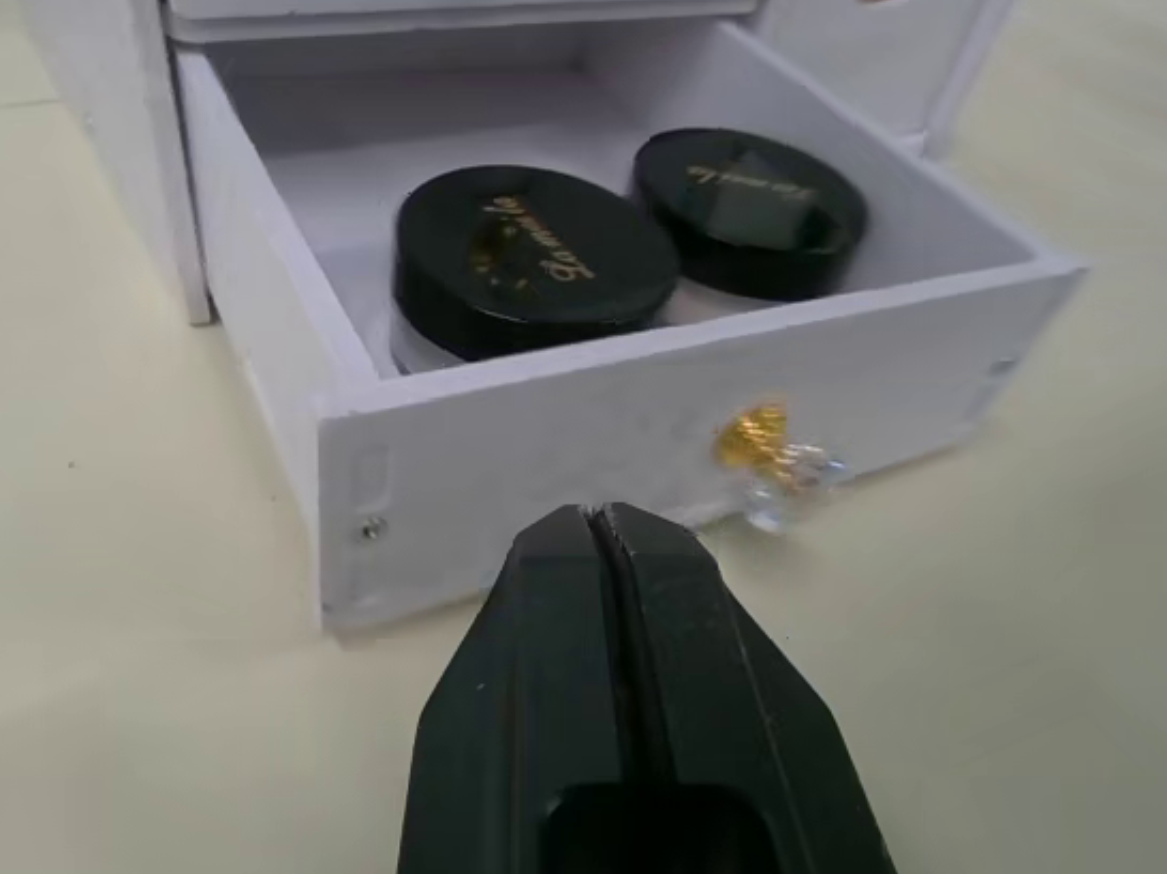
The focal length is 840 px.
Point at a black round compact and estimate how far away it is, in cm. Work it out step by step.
Pixel: (520, 259)
Edge pixels: (394, 278), (659, 230)
Apparent size = √((659 − 394)² + (278 − 230)²) = 269 px
True size ≈ 5.2 cm
Distance = focal length × true size / apparent size = 840 × 5.2 / 269 = 16.2 cm
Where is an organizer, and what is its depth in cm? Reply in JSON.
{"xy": [449, 441], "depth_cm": 12.1}
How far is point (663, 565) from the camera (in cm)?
7.6
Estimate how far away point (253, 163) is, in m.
0.15
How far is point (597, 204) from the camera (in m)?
0.17
